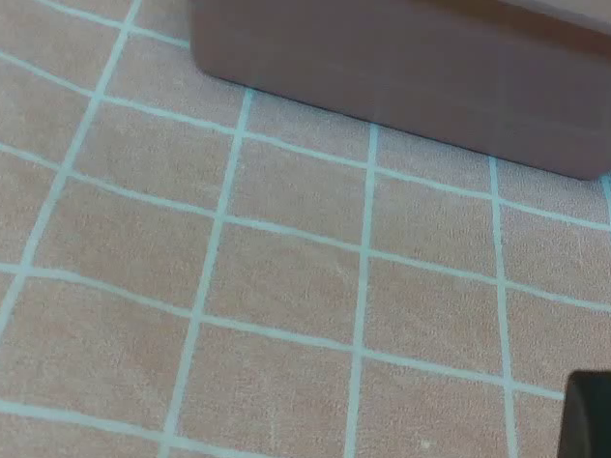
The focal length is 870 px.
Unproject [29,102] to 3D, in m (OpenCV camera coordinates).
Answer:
(-0.087, -0.040, 0.282)

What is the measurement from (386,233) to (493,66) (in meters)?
0.065

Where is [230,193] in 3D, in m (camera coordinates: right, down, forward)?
(-0.024, -0.011, 0.279)

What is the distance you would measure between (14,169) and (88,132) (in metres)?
0.028

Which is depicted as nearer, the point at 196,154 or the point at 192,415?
the point at 192,415

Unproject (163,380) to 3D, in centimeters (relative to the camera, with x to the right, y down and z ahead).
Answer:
(-3.7, 3.9, 23.1)

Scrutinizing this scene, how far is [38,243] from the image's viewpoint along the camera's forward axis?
249mm

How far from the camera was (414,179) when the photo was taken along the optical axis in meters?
0.307

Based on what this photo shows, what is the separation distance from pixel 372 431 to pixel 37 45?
6.71 inches

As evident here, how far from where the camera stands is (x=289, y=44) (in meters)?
0.289

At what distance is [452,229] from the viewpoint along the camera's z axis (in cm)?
29.6

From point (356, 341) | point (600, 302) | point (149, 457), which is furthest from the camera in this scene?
point (600, 302)

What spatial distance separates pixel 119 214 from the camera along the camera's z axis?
26.2 cm

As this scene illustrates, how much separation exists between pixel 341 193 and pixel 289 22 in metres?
0.058

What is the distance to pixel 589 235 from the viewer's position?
313 millimetres

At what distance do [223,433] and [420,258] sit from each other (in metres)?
0.092

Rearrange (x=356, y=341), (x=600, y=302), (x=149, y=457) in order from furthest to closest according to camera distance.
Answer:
(x=600, y=302) → (x=356, y=341) → (x=149, y=457)

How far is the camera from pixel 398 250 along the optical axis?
0.929ft

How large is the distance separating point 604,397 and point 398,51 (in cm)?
19.8

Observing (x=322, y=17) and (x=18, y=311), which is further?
(x=322, y=17)

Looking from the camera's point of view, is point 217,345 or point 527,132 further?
point 527,132

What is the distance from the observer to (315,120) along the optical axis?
1.030 ft

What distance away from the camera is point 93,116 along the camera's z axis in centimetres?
28.5
